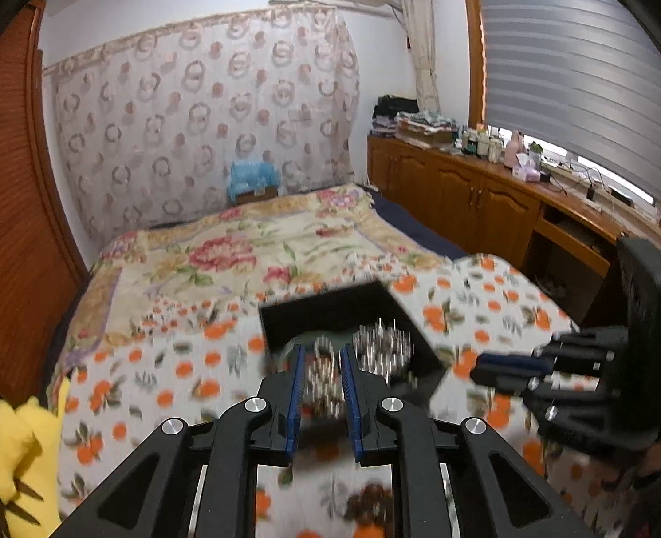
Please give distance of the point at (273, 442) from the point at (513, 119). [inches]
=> Roughly 79.9 inches.
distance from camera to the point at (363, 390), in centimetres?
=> It's about 8.6 centimetres away.
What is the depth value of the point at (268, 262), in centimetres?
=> Approximately 93.1 centimetres.
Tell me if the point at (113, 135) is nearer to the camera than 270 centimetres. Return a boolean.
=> True
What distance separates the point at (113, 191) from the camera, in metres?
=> Approximately 1.445 metres.
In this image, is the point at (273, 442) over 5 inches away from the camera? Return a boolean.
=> False
